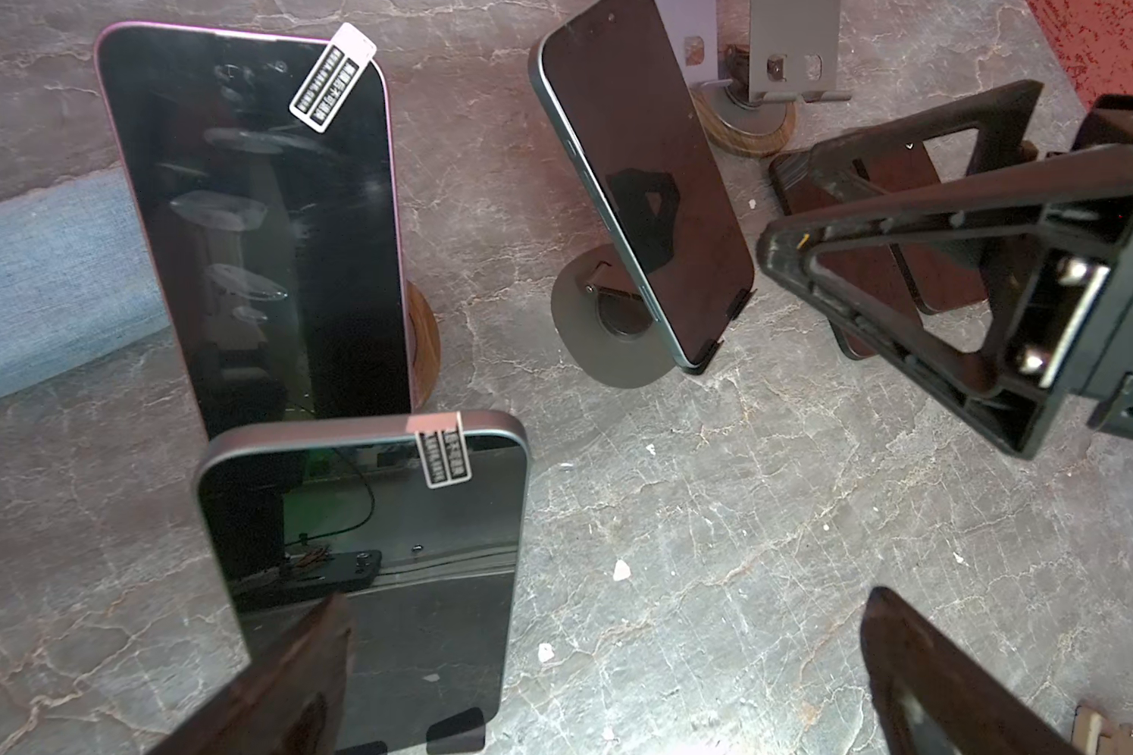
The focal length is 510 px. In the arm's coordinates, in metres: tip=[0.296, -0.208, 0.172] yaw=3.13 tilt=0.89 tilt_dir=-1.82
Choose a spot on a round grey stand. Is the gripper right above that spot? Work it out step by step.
Round grey stand: pixel (616, 345)
Where the gripper would land: (505, 583)
Error right in the picture ≈ 0.056 m
Error up in the picture ≈ 0.115 m
Picture right, in the arm's axes = (cos(yaw), sin(yaw)) = (cos(3.13), sin(3.13)) = (-1.000, 0.012)
Picture up, in the arm's axes = (-sin(yaw), cos(yaw)) = (-0.012, -1.000)
Move = error right × picture right + error up × picture up = 0.056 × (-1.000, 0.012) + 0.115 × (-0.012, -1.000) = (-0.057, -0.114) m
Goal = tip + move = (0.296, -0.208) + (-0.057, -0.114) = (0.239, -0.322) m
Length of the move = √((-0.057)² + (-0.114)²) = 0.127 m
Lined up (within 0.02 m)? 0.127 ≥ 0.02, so no
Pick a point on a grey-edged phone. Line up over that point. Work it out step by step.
Grey-edged phone: pixel (606, 73)
Where the gripper would land: (505, 583)
Error right in the picture ≈ 0.013 m
Error up in the picture ≈ 0.167 m
Picture right, in the arm's axes = (cos(yaw), sin(yaw)) = (cos(3.13), sin(3.13)) = (-1.000, 0.012)
Picture up, in the arm's axes = (-sin(yaw), cos(yaw)) = (-0.012, -1.000)
Move = error right × picture right + error up × picture up = 0.013 × (-1.000, 0.012) + 0.167 × (-0.012, -1.000) = (-0.015, -0.167) m
Goal = tip + move = (0.296, -0.208) + (-0.015, -0.167) = (0.281, -0.375) m
Length of the move = √((-0.015)² + (-0.167)²) = 0.168 m
Lined up already (within 0.02 m)? 0.168 ≥ 0.02, so no
